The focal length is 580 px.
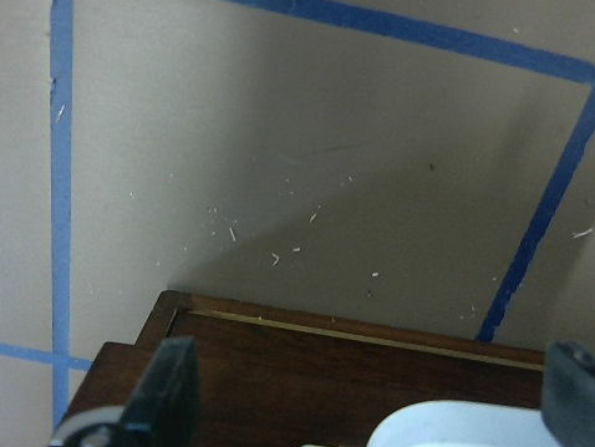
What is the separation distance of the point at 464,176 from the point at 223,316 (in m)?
0.145

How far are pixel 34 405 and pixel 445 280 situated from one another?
0.272m

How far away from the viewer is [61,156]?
0.291 metres

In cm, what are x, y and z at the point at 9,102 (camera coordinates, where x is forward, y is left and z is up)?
(27.9, 13.5, 5.7)

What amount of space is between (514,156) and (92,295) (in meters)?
0.238

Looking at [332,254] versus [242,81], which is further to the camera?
[332,254]

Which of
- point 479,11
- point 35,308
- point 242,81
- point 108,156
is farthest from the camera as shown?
point 35,308

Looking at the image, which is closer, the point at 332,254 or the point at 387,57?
the point at 387,57

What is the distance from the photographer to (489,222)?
0.945ft

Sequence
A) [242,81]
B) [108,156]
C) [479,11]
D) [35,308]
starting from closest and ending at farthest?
[479,11], [242,81], [108,156], [35,308]

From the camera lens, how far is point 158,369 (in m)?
0.129

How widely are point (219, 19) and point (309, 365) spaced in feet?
0.557

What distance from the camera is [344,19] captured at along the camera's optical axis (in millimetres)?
244

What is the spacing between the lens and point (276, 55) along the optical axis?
0.255 m

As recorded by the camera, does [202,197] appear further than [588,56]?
Yes

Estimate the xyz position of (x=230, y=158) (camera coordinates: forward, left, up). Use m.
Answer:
(0.283, 0.032, 0.031)

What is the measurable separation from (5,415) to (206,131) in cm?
25.1

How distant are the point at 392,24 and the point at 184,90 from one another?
9.8cm

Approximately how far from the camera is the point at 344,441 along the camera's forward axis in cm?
25.8

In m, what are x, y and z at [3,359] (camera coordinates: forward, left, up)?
(0.367, 0.179, -0.082)

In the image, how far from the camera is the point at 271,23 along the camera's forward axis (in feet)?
0.813

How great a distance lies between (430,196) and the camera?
28.4 centimetres

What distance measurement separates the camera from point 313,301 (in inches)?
12.73
